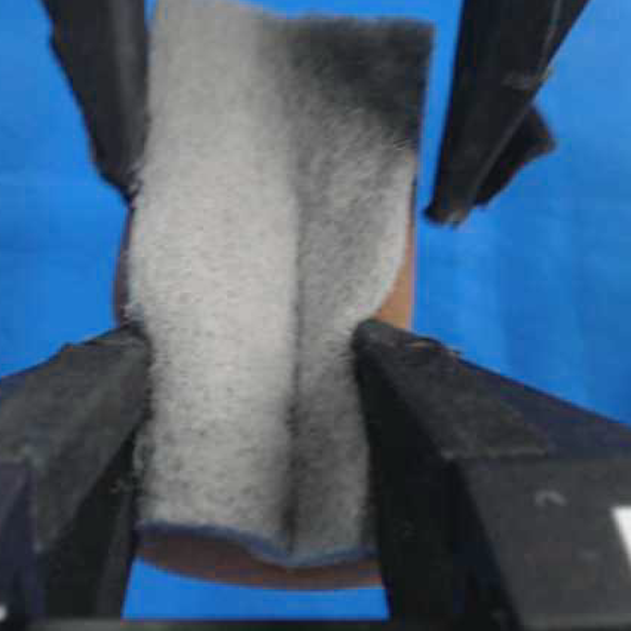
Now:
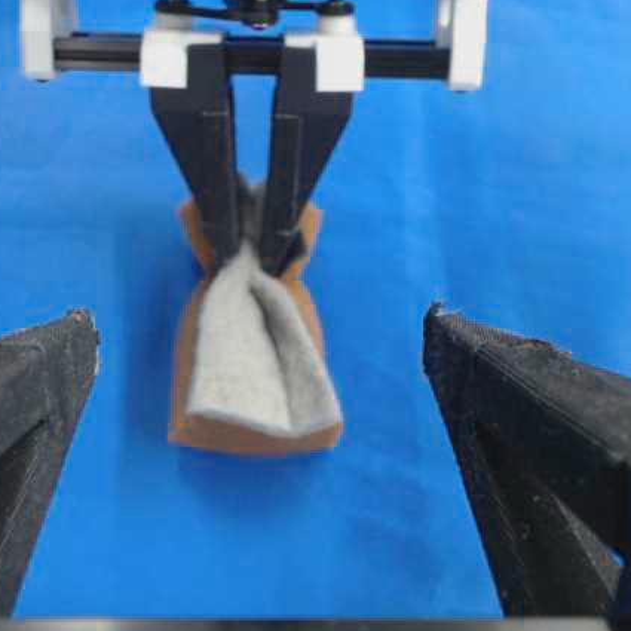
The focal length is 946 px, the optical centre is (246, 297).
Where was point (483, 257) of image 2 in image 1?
[553, 315]
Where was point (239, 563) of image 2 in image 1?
out of view
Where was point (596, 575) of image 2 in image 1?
on the gripper
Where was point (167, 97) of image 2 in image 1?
moved
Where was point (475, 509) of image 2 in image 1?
on the gripper
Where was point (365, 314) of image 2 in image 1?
hidden
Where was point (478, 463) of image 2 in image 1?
on the gripper
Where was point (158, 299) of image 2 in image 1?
hidden
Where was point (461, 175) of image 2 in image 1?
[532, 205]
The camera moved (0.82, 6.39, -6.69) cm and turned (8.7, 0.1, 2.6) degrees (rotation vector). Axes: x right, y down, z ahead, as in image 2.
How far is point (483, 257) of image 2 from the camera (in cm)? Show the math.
Same point in image 1: (553, 315)
Lens distortion: small
Without the rotation = (553, 315) rotated by (-8.7, -0.1, -2.6) degrees = (559, 446)
Parallax in y = 446 − 257 = 189 px
Pixels from centre = 446 − 297 = 149 px
Depth = (focal length × move down − pixels from centre × move ahead) / parallax = (946 × 6.39 − 149 × (-6.69)) / 189 = (6044.94 − (-996.81)) / 189 = 7041.75 / 189 = 37.3 cm
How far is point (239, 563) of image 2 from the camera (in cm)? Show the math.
Same point in image 1: out of view, so can't triangulate
Depth ≈ 31.5 cm
